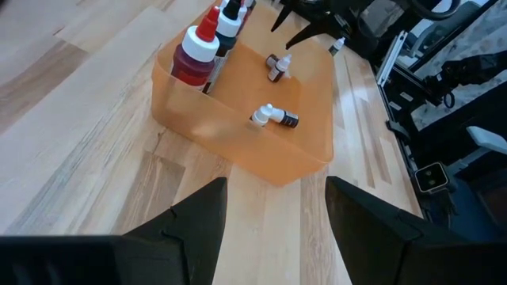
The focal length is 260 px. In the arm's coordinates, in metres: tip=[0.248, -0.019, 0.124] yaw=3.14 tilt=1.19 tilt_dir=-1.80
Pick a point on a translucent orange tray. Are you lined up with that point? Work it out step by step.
Translucent orange tray: at (282, 153)
Spot straight below the gripper: (185, 276)
Gap right in the image ≈ 0.054 m
Gap up in the image ≈ 0.100 m
Image right, in the arm's axes = (cos(yaw), sin(yaw)) = (cos(3.14), sin(3.14)) = (-1.000, 0.002)
Image up, in the arm's axes = (-sin(yaw), cos(yaw)) = (-0.002, -1.000)
Move = gap right × image right + gap up × image up = 0.054 × (-1.000, 0.002) + 0.100 × (-0.002, -1.000) = (-0.054, -0.100) m
Goal = tip + move = (0.248, -0.019) + (-0.054, -0.100) = (0.194, -0.119) m
Length of the move = √((-0.054)² + (-0.100)²) = 0.114 m
Lined up (within 0.02 m)? 0.114 ≥ 0.02, so no
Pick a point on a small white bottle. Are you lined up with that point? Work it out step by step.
Small white bottle: at (280, 67)
Spot straight below the gripper: (185, 276)
Gap right in the image ≈ 0.073 m
Gap up in the image ≈ 0.287 m
Image right, in the arm's axes = (cos(yaw), sin(yaw)) = (cos(3.14), sin(3.14)) = (-1.000, 0.002)
Image up, in the arm's axes = (-sin(yaw), cos(yaw)) = (-0.002, -1.000)
Move = gap right × image right + gap up × image up = 0.073 × (-1.000, 0.002) + 0.287 × (-0.002, -1.000) = (-0.074, -0.287) m
Goal = tip + move = (0.248, -0.019) + (-0.074, -0.287) = (0.174, -0.306) m
Length of the move = √((-0.074)² + (-0.287)²) = 0.296 m
Lined up (within 0.02 m)? 0.296 ≥ 0.02, so no
